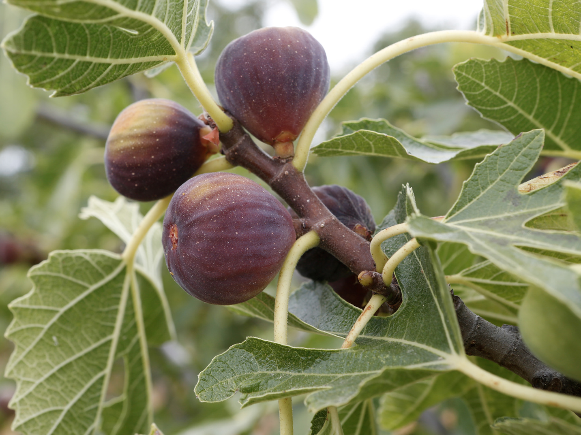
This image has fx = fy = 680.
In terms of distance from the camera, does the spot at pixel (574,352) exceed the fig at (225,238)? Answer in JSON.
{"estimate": false}
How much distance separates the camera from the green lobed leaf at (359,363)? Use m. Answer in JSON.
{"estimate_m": 0.21}
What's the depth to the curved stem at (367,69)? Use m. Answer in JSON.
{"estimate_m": 0.25}
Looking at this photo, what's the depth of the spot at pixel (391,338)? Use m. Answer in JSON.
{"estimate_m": 0.22}
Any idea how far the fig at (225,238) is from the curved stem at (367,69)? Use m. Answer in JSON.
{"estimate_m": 0.09}
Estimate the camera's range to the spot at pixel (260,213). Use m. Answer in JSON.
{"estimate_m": 0.23}
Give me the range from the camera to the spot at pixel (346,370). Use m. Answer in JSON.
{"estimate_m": 0.21}
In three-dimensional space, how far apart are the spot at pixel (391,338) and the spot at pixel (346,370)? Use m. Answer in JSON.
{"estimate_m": 0.02}
